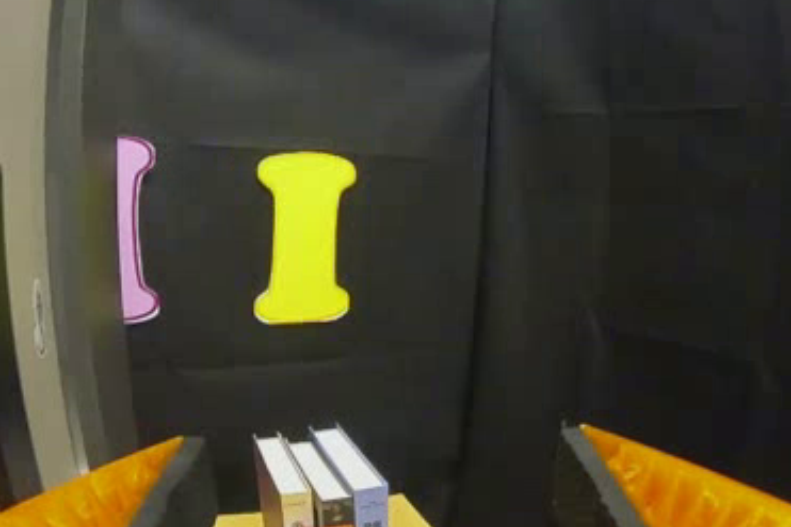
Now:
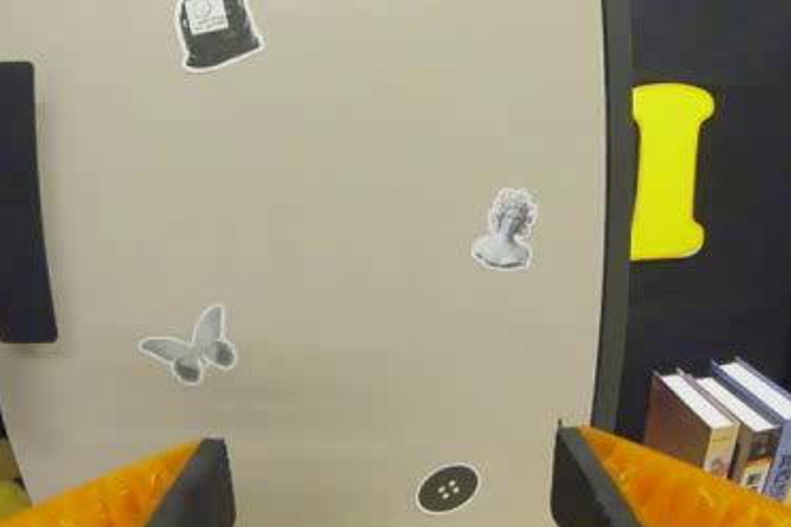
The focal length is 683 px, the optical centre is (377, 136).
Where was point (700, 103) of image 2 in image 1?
[341, 172]
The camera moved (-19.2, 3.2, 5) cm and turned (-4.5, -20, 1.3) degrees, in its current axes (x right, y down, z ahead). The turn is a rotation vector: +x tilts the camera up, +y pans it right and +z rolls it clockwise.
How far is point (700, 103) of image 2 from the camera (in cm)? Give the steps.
Match in image 1: (341, 172)
Lens distortion: too large to triangulate
Depth by eye ≈ 98.1 cm
